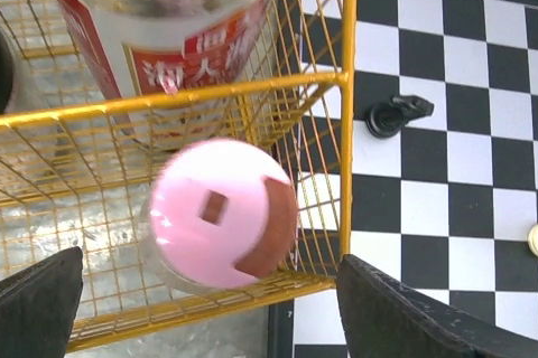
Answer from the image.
> With scissors working down from the picture's top, which of the red-labelled bottle located at (172, 6) or the pink-lidded jar do they reach first?
A: the pink-lidded jar
B: the red-labelled bottle
B: the red-labelled bottle
> Taking the top-left corner as the origin, which would have the minimum y pixel coordinate, the pink-lidded jar or the red-labelled bottle located at (172, 6)?
A: the red-labelled bottle
B: the pink-lidded jar
A: the red-labelled bottle
